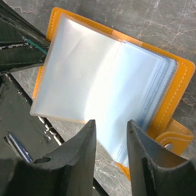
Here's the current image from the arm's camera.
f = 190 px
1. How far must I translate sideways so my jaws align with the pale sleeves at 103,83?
0.7 cm to the left
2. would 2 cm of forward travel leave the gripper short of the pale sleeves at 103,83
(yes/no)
yes
